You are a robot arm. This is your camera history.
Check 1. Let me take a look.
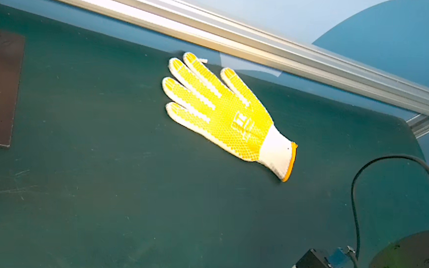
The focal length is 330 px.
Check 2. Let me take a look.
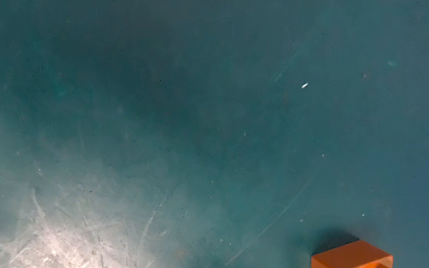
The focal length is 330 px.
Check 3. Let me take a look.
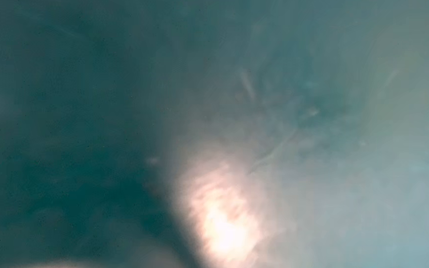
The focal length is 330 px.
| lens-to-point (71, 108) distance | 6.9 cm |
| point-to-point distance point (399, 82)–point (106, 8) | 7.2 cm |
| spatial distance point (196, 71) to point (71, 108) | 2.8 cm |
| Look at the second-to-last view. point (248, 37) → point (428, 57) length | 9.2 cm |
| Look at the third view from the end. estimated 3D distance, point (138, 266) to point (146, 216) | 5.3 cm |
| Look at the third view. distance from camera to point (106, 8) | 6.7 cm |
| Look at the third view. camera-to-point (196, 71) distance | 7.7 cm |
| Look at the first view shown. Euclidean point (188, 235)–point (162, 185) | 6.3 cm |
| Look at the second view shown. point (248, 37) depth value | 14.7 cm |
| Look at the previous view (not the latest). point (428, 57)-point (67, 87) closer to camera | point (67, 87) |
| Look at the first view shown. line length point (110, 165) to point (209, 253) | 14.9 cm |
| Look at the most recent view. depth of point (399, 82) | 9.7 cm |
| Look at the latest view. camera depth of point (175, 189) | 8.3 cm |
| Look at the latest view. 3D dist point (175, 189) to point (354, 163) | 4.9 cm |
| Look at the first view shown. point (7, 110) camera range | 31.6 cm |
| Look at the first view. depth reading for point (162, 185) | 38.6 cm |
